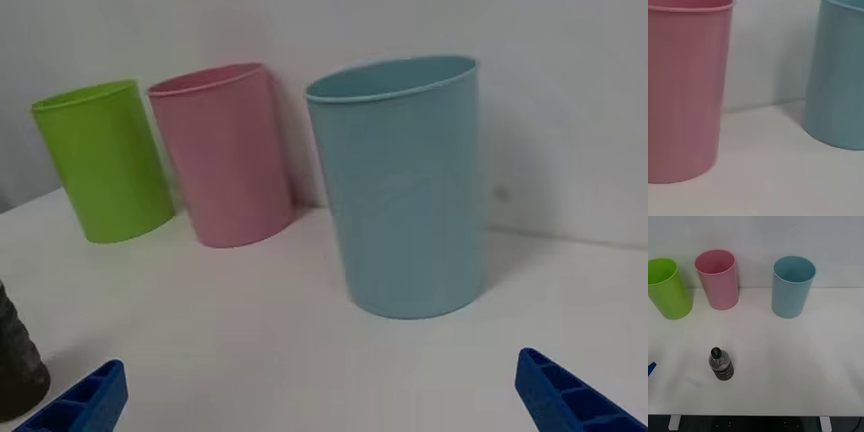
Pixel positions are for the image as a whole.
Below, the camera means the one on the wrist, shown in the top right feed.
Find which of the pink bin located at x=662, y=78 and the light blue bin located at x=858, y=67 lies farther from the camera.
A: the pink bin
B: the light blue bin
B
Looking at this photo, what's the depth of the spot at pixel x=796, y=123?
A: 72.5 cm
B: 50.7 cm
A
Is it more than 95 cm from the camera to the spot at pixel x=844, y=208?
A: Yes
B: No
B
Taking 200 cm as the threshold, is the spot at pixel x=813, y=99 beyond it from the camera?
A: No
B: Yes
A
